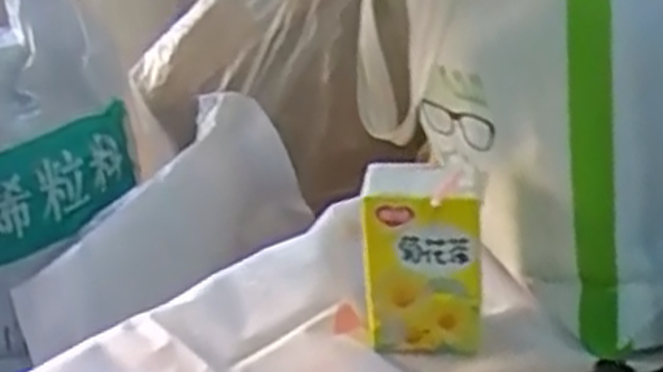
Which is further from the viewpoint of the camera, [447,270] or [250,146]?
[250,146]

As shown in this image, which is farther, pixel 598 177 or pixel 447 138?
pixel 447 138

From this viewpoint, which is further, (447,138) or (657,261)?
(447,138)

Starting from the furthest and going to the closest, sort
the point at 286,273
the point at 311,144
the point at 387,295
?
the point at 311,144, the point at 286,273, the point at 387,295

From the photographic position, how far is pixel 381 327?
57.3 centimetres

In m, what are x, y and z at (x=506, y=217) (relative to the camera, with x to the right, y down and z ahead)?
(0.105, 0.019, 0.579)

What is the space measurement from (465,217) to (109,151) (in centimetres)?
59.7

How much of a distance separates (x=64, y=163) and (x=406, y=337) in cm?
54.8

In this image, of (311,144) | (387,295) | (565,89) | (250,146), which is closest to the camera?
(565,89)

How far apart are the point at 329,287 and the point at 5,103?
1.825 ft

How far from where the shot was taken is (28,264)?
98.8cm

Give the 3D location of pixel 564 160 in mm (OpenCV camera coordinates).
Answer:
(128, -14, 531)

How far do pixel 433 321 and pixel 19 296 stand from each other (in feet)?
1.896

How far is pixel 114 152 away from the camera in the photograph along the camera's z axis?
1052 mm

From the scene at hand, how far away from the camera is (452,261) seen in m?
0.549

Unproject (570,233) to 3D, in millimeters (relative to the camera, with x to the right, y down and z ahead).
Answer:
(136, 27, 549)

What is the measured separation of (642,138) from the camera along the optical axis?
51.9cm

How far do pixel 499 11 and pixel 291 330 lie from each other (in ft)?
0.763

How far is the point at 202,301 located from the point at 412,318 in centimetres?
14.2

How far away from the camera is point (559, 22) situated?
0.498 metres

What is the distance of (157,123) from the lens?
3.824 ft

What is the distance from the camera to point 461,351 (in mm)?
576

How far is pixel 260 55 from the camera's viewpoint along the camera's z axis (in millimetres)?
1075
